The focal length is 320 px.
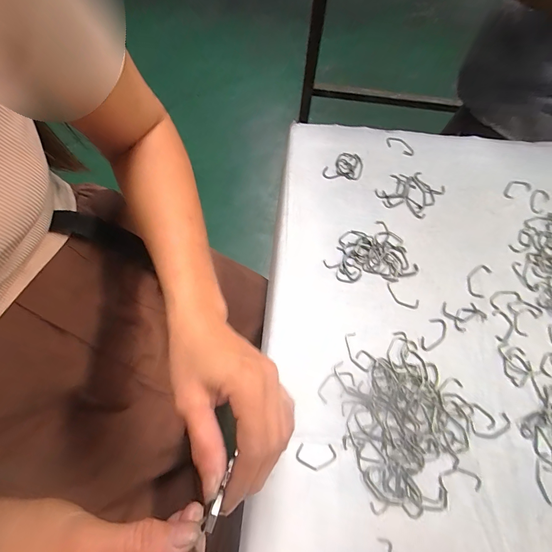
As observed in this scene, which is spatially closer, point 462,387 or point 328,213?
point 462,387

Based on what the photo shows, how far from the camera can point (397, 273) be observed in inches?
13.91

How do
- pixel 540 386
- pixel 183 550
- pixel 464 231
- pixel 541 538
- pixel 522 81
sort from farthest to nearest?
1. pixel 522 81
2. pixel 464 231
3. pixel 540 386
4. pixel 541 538
5. pixel 183 550

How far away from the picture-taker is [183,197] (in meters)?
0.28

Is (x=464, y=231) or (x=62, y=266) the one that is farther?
(x=464, y=231)

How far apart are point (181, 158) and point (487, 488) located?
15.99 inches

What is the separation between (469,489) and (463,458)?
0.02 m

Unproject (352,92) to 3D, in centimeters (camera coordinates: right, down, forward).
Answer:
(25.0, -59.8, 103.7)

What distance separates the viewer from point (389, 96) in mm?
1024

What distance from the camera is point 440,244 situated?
1.197ft

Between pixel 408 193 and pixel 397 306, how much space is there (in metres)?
0.15

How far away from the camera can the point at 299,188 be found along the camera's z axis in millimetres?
392

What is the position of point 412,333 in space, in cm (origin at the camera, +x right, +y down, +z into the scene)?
(14.0, 5.9, 32.8)

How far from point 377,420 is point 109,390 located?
0.28 m

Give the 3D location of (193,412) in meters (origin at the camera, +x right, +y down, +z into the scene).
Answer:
(-0.052, 0.086, 0.201)

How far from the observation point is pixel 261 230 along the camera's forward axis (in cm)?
131.1

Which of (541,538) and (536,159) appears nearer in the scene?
(541,538)

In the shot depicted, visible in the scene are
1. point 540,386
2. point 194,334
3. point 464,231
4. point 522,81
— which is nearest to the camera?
point 194,334

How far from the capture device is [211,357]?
0.21 metres

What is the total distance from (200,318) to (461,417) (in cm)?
26.1

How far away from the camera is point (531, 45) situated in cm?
57.5

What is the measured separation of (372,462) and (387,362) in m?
0.09

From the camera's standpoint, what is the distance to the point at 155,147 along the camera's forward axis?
10.79 inches
